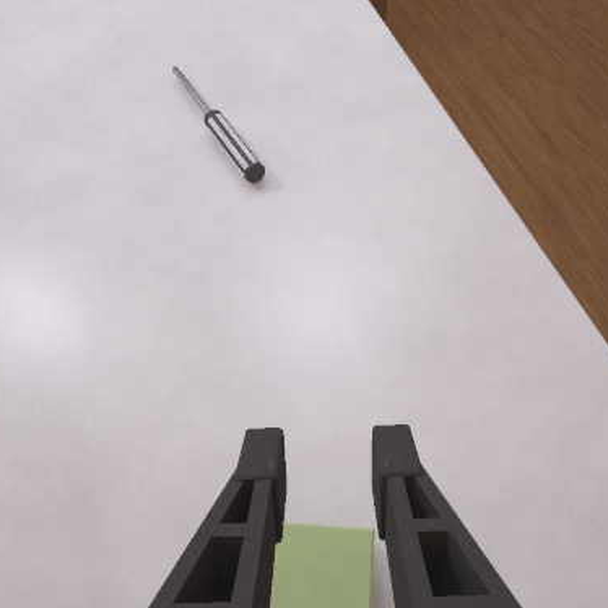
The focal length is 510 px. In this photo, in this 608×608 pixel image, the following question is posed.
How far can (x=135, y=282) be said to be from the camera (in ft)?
1.08

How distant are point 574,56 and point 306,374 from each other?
2060 millimetres

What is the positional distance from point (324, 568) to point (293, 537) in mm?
17

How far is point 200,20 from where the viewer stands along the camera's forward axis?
489 mm

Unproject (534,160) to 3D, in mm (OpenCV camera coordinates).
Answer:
(714, -442, 1596)

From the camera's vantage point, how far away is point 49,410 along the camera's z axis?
285 mm

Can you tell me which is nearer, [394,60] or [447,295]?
[447,295]

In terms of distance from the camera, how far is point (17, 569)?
239 millimetres

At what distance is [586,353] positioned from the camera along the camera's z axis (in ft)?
0.88

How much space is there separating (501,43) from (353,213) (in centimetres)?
195.8

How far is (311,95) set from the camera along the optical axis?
0.41 metres

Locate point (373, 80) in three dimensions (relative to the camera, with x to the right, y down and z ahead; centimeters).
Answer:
(5.5, -17.4, 41.7)

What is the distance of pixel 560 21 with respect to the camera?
197.6cm

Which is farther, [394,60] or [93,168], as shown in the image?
[394,60]

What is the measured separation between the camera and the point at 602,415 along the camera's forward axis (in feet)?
0.81

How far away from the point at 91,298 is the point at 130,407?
8.3 centimetres

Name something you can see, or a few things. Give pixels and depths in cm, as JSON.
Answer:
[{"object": "screwdriver", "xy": [226, 135], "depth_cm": 37.5}, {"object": "cube", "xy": [322, 582], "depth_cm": 18.6}]
